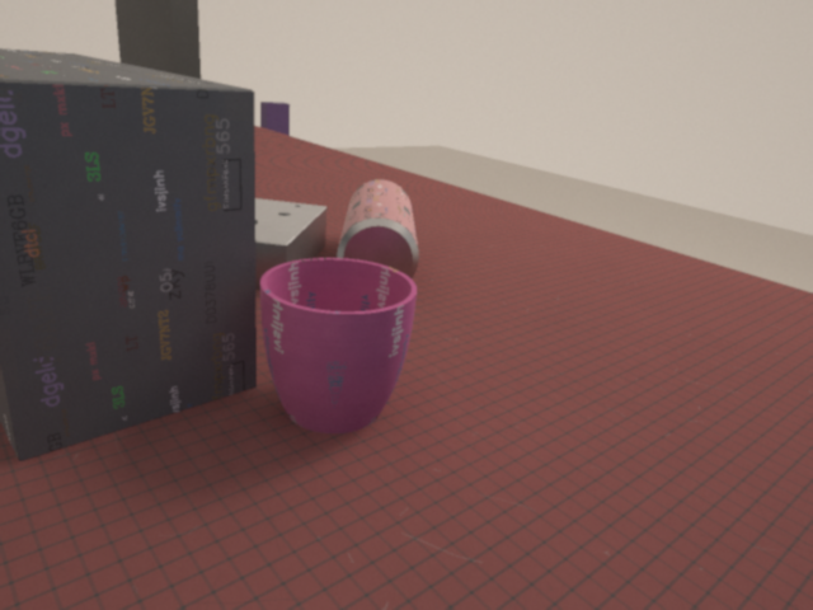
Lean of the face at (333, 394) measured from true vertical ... 12 degrees
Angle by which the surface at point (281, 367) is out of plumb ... 9 degrees
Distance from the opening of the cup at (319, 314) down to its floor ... 2 in
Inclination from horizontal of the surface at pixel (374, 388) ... 78 degrees
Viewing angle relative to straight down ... 68 degrees
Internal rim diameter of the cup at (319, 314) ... 2 in
